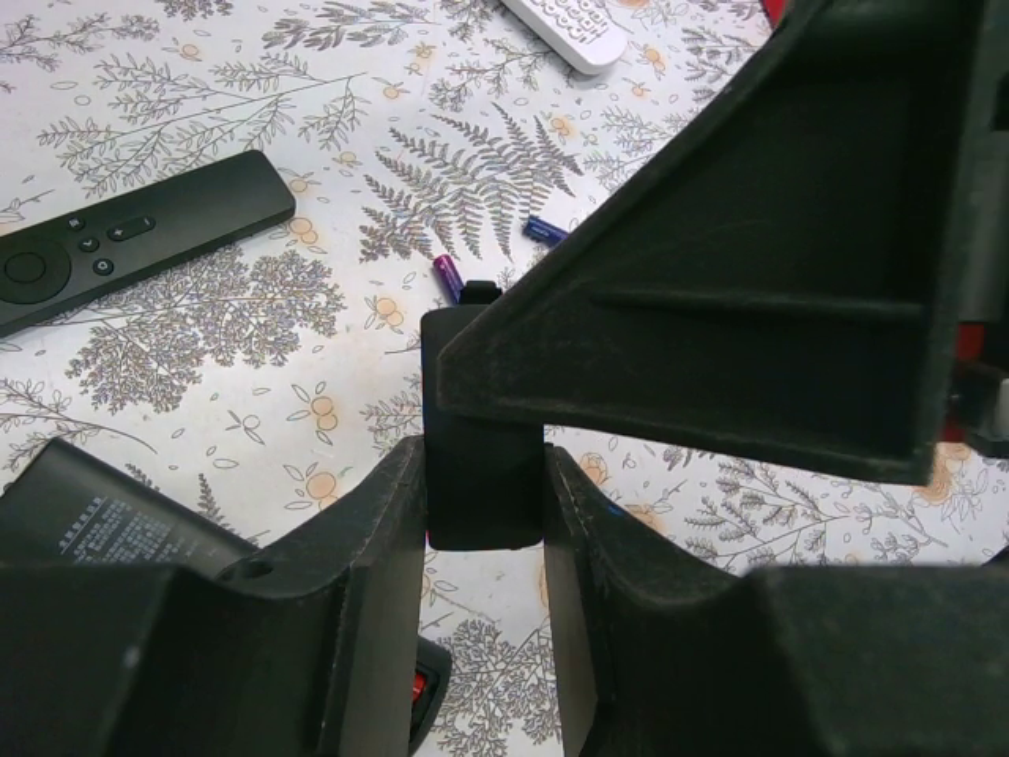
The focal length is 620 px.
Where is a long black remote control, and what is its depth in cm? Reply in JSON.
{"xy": [65, 261], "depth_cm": 25.6}
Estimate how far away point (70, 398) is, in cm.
25.2
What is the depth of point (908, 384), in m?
0.086
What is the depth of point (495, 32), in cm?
40.1
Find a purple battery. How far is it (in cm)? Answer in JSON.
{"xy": [446, 268], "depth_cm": 31.9}
